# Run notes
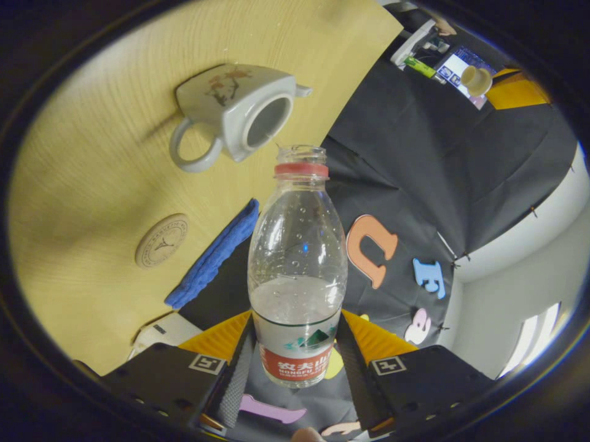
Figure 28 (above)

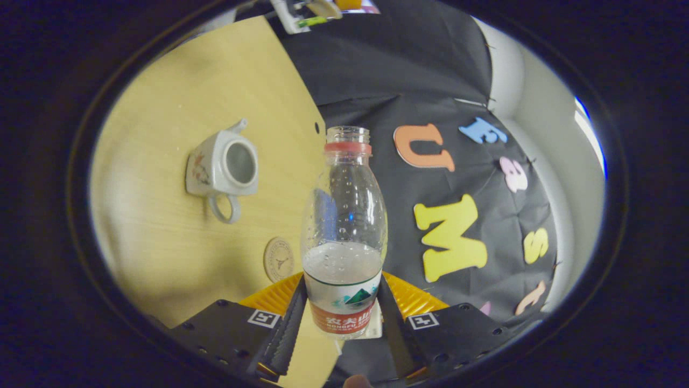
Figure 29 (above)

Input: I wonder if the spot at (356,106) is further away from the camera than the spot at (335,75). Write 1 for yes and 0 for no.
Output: 1
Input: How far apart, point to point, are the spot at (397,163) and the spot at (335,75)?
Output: about 66.1 centimeters
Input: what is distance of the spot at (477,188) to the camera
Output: about 64.9 centimeters
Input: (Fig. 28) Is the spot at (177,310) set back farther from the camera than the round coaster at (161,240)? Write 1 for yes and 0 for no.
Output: 1
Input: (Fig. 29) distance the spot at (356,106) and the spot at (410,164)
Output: about 52.7 centimeters
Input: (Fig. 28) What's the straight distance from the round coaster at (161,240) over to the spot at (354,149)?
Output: about 101.8 centimeters
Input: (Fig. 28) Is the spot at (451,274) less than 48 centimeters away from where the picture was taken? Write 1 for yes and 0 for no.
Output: 0
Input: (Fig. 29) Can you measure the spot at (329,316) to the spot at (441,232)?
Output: about 62.8 centimeters
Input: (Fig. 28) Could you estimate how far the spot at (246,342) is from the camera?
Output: about 9.1 centimeters
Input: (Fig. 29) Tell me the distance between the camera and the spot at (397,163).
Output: about 72.9 centimeters
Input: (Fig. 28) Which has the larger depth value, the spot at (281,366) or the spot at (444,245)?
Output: the spot at (444,245)
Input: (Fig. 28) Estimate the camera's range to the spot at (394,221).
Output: about 95.5 centimeters
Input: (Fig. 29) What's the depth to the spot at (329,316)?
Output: about 10.3 centimeters
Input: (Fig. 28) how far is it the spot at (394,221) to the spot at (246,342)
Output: about 103.3 centimeters
